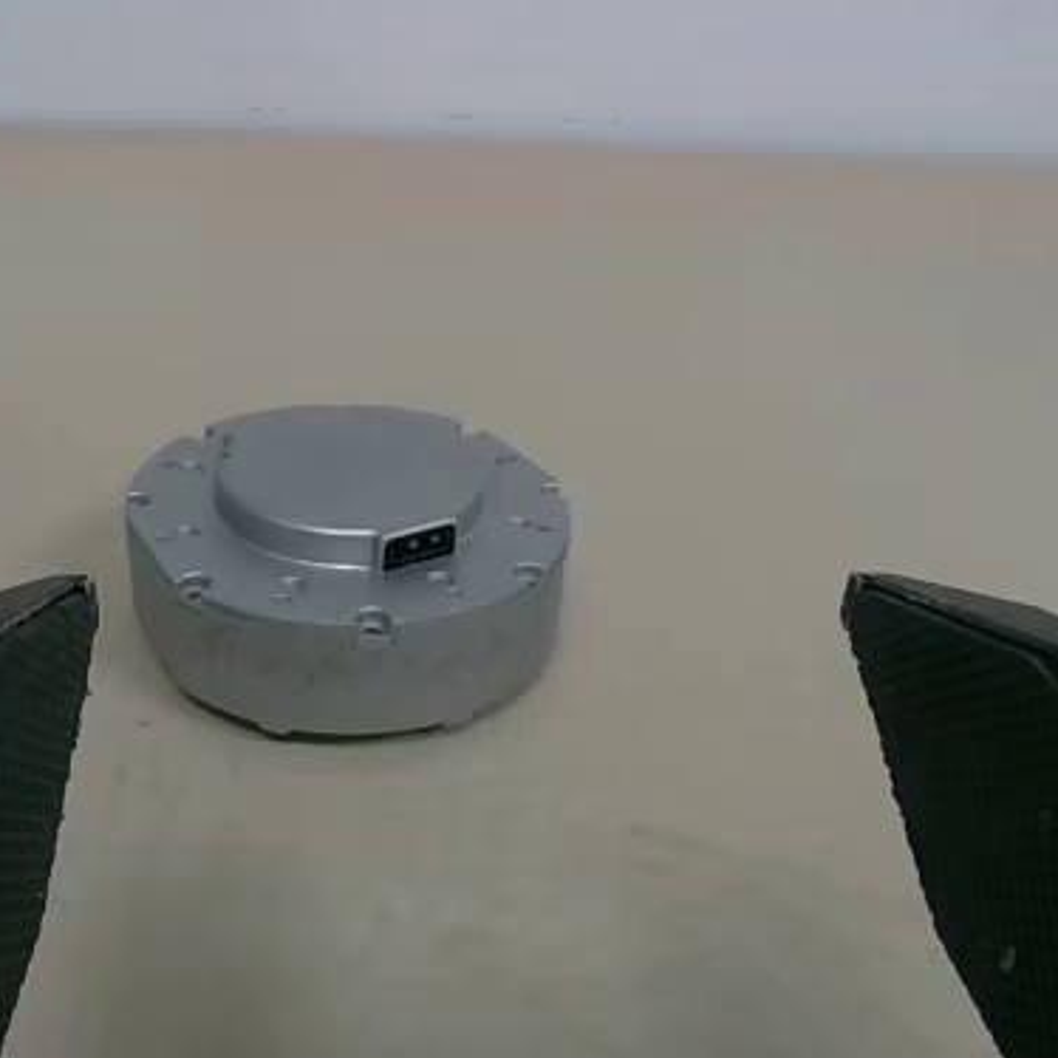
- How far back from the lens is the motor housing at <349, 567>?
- approx. 21.0 centimetres
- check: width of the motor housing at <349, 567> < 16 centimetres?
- yes
